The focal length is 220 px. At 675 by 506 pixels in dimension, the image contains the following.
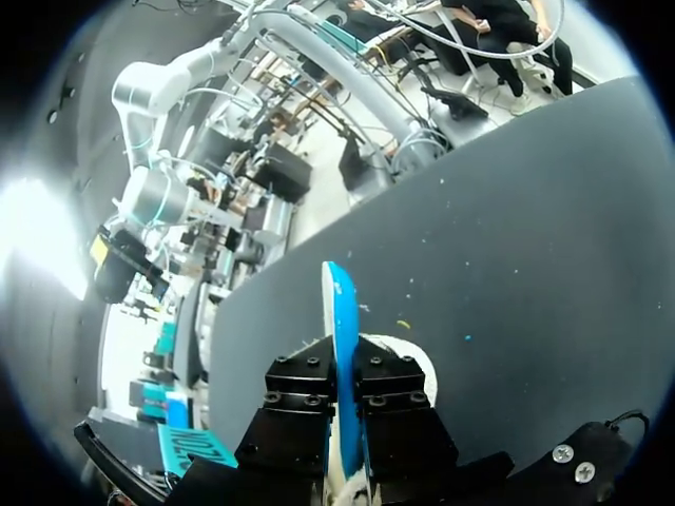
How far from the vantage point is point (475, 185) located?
16.4 centimetres

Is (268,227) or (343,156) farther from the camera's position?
(268,227)

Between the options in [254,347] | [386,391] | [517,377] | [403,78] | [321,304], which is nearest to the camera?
[386,391]

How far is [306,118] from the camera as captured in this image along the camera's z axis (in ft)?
11.252

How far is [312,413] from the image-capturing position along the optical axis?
0.062 m

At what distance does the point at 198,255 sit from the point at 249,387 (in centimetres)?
376.7

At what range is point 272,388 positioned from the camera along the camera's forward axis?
7.3 cm

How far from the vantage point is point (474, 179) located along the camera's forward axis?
6.54 inches

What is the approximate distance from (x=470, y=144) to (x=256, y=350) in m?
0.409

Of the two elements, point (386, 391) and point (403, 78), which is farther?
point (403, 78)

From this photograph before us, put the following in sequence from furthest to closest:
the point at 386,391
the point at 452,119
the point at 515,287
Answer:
the point at 452,119 > the point at 515,287 > the point at 386,391

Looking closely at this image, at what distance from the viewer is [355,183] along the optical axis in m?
1.035

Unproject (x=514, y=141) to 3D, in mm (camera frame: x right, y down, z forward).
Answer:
(161, -110, 141)

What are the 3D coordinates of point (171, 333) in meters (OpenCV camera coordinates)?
(-1.991, 0.870, 1.917)

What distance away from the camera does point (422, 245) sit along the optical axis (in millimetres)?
186

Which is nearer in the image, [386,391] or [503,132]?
[386,391]

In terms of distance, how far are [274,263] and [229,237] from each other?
2.129 metres

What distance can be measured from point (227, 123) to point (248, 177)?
11.642ft

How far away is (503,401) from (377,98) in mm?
928

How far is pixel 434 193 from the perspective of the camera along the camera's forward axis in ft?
0.637

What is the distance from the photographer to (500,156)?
0.150 m

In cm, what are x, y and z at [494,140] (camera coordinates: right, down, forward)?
(14.8, -11.6, 15.9)

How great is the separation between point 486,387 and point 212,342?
2.173 feet
